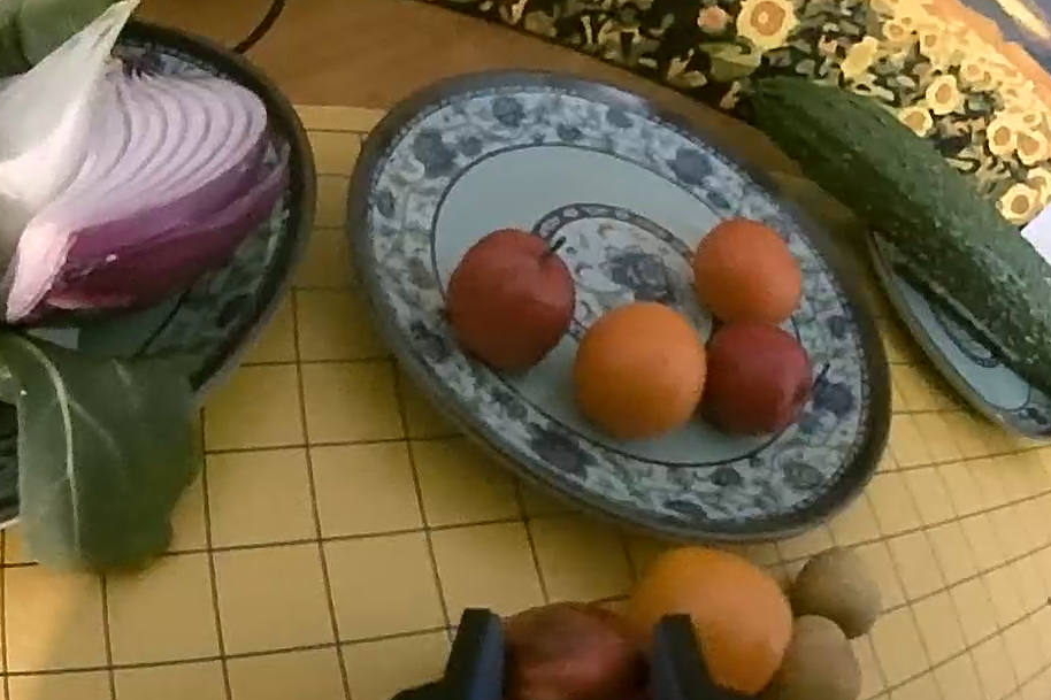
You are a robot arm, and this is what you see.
If you index the photo as a matrix with rows counted from the top, does the dark red apple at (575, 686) sit in an earlier row than the red fruit at (512, 292)?
Answer:
no
In image coordinates where y increases downward, which object has the bigger y value: the dark red apple or the orange at (639, 370)?
Answer:
the dark red apple
